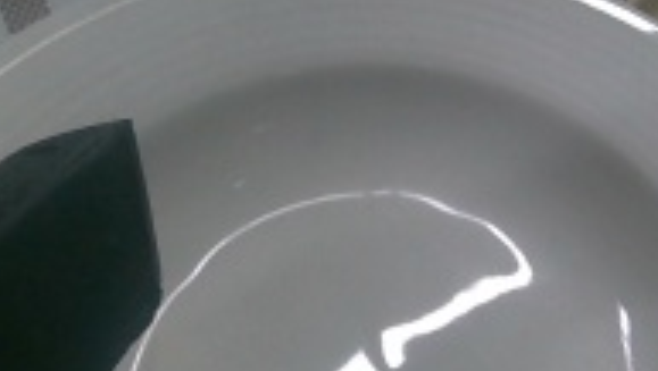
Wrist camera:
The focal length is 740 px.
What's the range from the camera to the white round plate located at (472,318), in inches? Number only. 6.5
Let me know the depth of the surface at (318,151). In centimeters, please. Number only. 17.7
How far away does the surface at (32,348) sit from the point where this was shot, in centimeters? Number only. 7.4
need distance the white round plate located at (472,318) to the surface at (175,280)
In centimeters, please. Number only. 6.6
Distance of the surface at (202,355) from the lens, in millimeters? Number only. 165
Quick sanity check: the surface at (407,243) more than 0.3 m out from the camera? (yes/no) no
